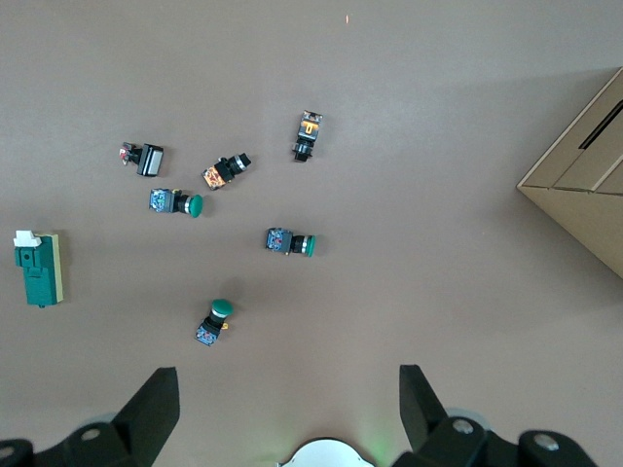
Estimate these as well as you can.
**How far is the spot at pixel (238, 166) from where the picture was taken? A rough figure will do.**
0.60 metres

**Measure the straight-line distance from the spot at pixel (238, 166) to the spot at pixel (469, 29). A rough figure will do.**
0.42 metres

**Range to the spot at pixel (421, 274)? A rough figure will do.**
0.65 metres

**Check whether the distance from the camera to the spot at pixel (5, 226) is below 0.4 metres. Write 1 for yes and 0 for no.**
0

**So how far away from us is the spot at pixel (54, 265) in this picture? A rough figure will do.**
0.64 metres

